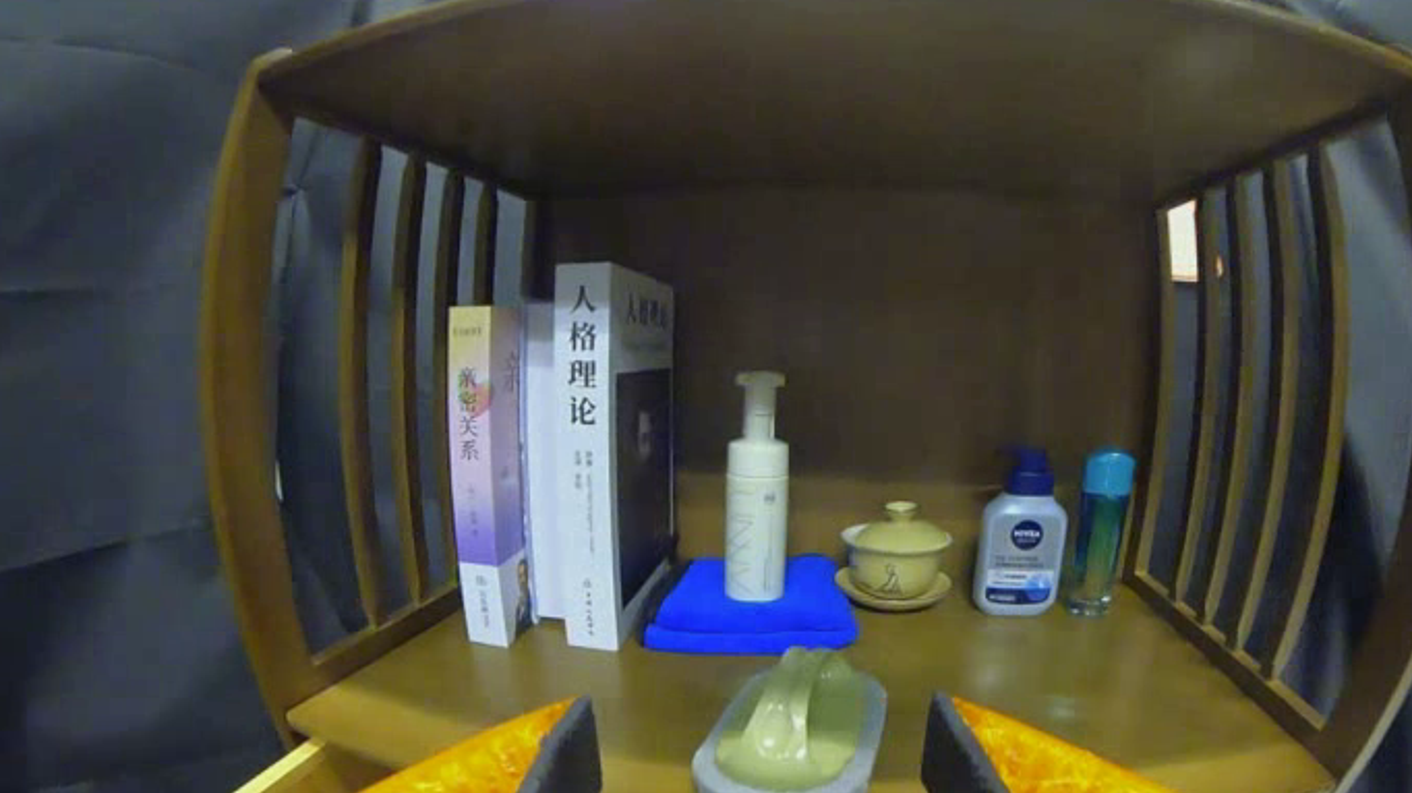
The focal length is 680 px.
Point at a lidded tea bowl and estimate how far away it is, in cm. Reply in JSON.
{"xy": [893, 555], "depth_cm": 45.7}
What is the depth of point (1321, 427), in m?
0.262
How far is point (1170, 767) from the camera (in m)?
0.251
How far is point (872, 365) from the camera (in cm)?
54.2
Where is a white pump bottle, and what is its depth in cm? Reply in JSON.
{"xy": [756, 489], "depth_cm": 45.4}
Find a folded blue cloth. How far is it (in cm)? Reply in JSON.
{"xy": [752, 615], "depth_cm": 41.0}
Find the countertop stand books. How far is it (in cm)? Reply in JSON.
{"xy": [591, 458], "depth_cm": 38.3}
